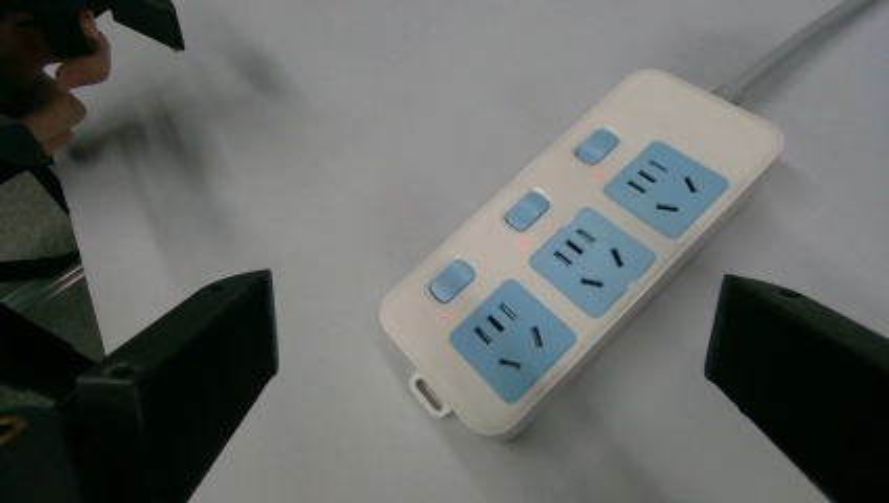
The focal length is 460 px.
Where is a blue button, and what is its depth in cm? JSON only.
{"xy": [458, 275], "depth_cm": 18.1}
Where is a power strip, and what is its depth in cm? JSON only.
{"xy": [510, 307], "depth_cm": 17.0}
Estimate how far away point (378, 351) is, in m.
0.207
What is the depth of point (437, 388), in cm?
16.3
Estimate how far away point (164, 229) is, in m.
0.276
